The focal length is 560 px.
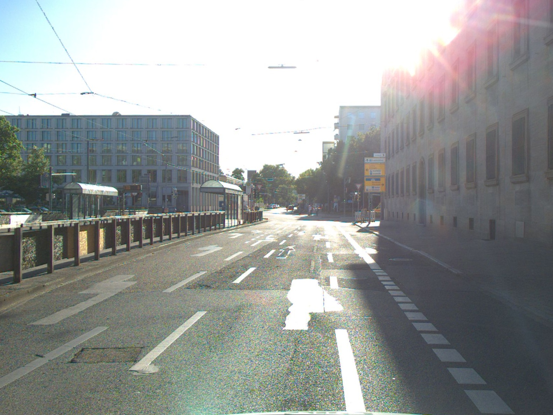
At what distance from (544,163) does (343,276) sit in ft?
30.9

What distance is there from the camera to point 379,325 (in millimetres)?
7335

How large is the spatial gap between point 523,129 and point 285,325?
16445 millimetres

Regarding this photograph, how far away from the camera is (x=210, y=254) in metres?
18.4

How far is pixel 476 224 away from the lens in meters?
26.0

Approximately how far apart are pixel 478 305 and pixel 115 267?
898 centimetres

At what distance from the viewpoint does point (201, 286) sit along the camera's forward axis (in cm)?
1097

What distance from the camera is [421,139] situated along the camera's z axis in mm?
40159

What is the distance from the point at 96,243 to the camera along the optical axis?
14.6 metres

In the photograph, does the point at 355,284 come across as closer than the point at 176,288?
No

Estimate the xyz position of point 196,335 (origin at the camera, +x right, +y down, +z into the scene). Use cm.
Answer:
(-98, 150, 687)

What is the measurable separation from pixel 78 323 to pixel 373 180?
47012mm

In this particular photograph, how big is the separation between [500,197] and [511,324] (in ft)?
53.6

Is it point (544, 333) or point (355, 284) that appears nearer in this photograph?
point (544, 333)

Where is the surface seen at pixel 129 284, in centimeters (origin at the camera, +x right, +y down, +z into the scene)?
(-290, 144, 1112)

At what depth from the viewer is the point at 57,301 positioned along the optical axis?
9.33 m

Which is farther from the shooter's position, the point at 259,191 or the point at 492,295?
the point at 259,191

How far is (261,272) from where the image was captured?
13.2m

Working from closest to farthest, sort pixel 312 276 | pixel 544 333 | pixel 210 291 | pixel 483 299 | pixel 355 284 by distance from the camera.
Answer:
1. pixel 544 333
2. pixel 483 299
3. pixel 210 291
4. pixel 355 284
5. pixel 312 276

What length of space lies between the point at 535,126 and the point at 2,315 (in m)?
17.1

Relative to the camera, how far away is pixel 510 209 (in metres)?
21.3

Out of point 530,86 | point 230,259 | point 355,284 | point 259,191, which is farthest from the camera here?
point 259,191

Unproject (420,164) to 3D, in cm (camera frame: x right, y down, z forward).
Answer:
(1063, -305, 4077)
